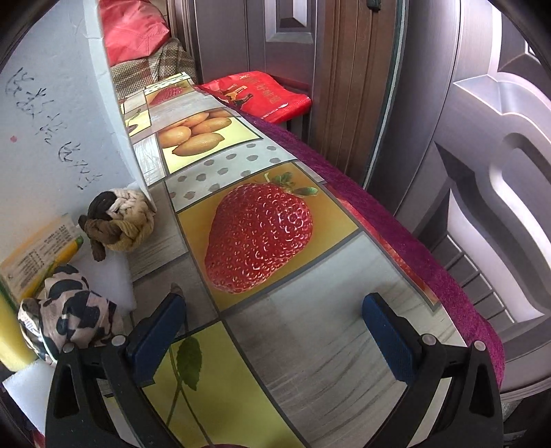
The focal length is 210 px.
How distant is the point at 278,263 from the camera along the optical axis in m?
0.121

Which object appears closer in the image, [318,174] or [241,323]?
[241,323]

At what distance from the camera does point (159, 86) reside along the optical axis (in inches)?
13.91

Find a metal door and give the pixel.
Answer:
(482, 138)

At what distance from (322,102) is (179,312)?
346 mm

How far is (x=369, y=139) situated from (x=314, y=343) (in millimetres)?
278

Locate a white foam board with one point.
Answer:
(52, 138)

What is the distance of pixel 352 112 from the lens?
0.846ft

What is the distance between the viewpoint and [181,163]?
7.12 inches

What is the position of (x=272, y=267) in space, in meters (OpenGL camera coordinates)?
(0.000, -0.019, -0.121)

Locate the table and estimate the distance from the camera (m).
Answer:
[310,352], 0.095 m

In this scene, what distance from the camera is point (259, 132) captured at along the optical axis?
0.687ft

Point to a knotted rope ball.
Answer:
(121, 221)

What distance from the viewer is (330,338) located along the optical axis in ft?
0.320

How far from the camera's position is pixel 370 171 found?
30.4 centimetres

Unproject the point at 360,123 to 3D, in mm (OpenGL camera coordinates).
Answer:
(126, 159, -260)

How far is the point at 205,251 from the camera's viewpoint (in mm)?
129

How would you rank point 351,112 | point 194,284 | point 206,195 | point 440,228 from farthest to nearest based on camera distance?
point 440,228
point 351,112
point 206,195
point 194,284

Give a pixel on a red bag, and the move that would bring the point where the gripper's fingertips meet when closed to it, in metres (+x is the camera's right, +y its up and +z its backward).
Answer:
[262,93], offset (-0.032, 0.436, -0.383)

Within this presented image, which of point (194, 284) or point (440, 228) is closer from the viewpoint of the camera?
point (194, 284)

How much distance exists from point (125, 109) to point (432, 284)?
564 mm

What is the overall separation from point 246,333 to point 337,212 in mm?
95
